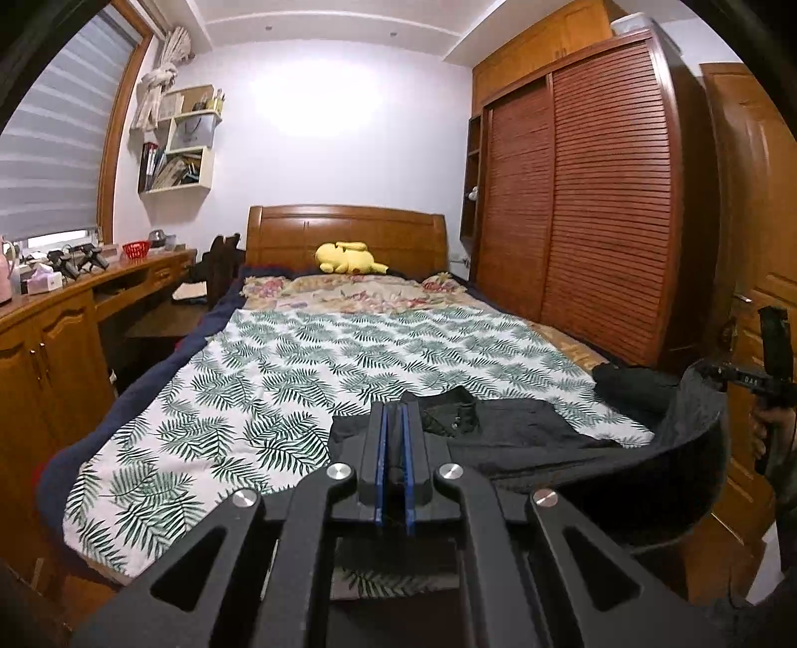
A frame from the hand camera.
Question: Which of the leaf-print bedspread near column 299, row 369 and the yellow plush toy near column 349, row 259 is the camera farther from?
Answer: the yellow plush toy

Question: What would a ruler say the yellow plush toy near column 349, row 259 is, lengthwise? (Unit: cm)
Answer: 39.5 centimetres

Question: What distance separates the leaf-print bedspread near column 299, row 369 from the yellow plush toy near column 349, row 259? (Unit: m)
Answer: 1.276 metres

